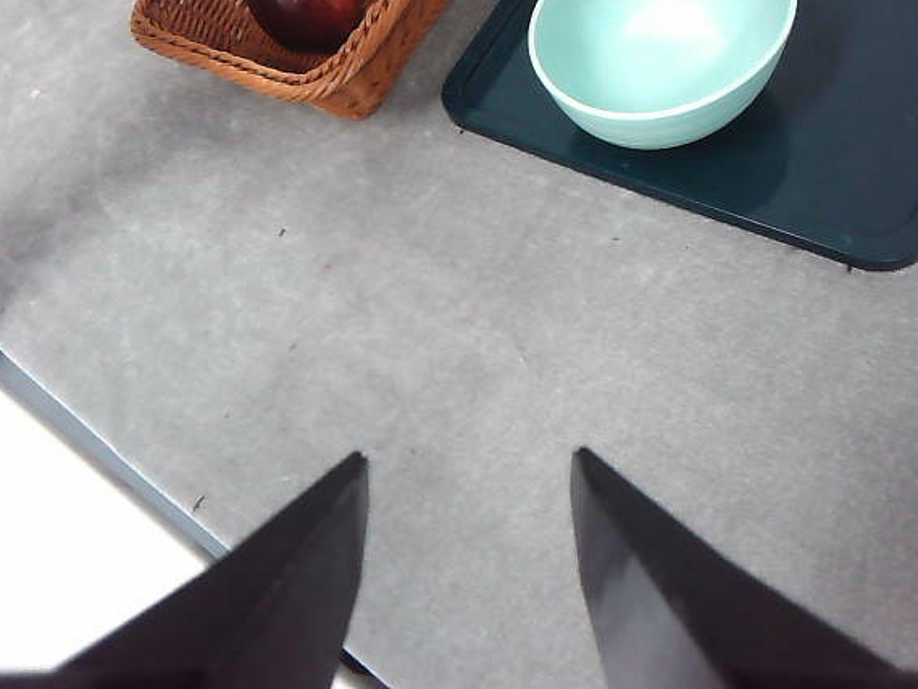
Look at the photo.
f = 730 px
As pictured, are the gripper fingers to the left or the right of the bowl at x=659, y=31?
left
If the gripper's fingertips can travel only 100 millimetres, is the black tray at x=846, y=163 out of reach?
yes
vertically in the picture, does the black tray at x=846, y=163 go down or up to reach the bowl at x=659, y=31?
up
Picture the gripper moving 700 millimetres forward the way it points: would its fingertips end up past the bowl at x=659, y=31?
yes
